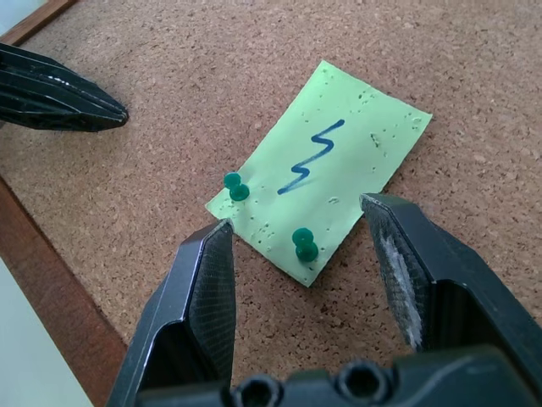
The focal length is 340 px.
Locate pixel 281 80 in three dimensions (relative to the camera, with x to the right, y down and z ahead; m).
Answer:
(0.006, -0.059, 0.159)

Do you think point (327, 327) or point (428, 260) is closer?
point (428, 260)

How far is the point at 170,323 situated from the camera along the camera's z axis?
63 millimetres

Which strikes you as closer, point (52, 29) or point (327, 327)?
point (327, 327)

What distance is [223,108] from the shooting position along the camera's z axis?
0.158 meters

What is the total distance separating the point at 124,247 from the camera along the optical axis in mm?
136

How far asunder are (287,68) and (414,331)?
131 mm

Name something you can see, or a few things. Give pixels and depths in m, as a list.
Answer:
- small rectangular note (322, 186): 0.133 m

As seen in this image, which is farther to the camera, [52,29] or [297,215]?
[52,29]

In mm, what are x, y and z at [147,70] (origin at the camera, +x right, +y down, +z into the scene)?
(-65, -71, 179)

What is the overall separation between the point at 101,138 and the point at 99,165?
0.016 meters

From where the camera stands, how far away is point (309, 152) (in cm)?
14.0

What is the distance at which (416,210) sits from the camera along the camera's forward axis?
84 millimetres

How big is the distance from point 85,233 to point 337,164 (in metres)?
0.110

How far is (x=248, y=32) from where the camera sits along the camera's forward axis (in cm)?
17.7

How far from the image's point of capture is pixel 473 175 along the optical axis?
12.3cm

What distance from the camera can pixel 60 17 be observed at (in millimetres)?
218

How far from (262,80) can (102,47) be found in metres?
0.107
